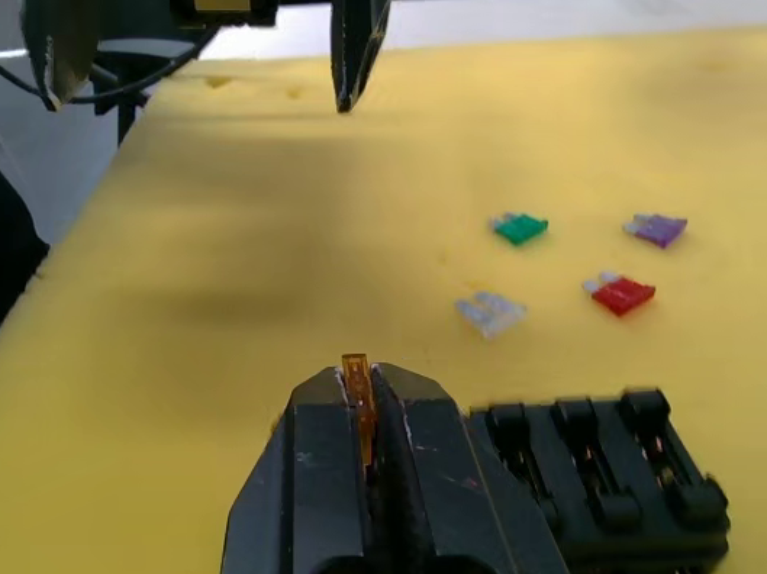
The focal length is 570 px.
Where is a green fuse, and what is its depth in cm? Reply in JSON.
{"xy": [519, 229], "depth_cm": 22.9}
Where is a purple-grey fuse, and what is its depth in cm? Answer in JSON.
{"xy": [656, 229], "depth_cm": 22.5}
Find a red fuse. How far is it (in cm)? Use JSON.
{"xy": [619, 294], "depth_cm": 19.6}
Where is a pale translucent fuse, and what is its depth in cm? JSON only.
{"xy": [489, 312], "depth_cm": 20.1}
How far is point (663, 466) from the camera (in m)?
0.121
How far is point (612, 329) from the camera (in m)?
0.195
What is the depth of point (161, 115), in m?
0.345
